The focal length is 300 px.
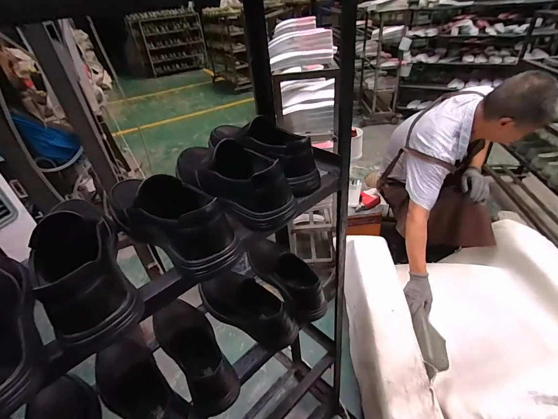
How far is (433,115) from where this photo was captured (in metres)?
1.220

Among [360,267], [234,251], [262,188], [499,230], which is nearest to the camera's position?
[234,251]

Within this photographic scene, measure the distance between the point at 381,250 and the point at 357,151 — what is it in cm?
43.8

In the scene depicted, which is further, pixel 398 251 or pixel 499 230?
pixel 398 251

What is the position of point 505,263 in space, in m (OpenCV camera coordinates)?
(0.958, 0.229, 1.278)

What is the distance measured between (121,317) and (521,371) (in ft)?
3.376

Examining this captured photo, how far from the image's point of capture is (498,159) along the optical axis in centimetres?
225.0

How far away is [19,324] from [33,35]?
76.2 cm

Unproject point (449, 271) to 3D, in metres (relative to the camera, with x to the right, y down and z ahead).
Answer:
(0.755, 0.276, 1.336)

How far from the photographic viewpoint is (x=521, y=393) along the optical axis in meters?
0.784

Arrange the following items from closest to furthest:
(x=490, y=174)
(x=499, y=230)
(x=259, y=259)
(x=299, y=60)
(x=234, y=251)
(x=234, y=251), (x=259, y=259), (x=299, y=60), (x=499, y=230), (x=490, y=174)

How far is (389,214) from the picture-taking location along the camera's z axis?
165.8 centimetres

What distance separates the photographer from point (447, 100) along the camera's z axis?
4.054 ft

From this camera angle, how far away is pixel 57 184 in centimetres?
108.7

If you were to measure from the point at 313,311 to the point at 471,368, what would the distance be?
2.126 ft

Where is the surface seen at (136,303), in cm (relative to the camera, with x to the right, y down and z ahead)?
(-15.1, 10.0, 31.9)

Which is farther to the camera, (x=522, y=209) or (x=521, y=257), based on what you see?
(x=522, y=209)

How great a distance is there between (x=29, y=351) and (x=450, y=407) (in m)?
0.944

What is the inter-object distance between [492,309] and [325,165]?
972 millimetres

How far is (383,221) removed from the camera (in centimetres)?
165.1

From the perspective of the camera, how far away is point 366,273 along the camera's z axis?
3.840ft

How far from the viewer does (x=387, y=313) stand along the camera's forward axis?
40.22 inches

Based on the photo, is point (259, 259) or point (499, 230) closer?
point (259, 259)
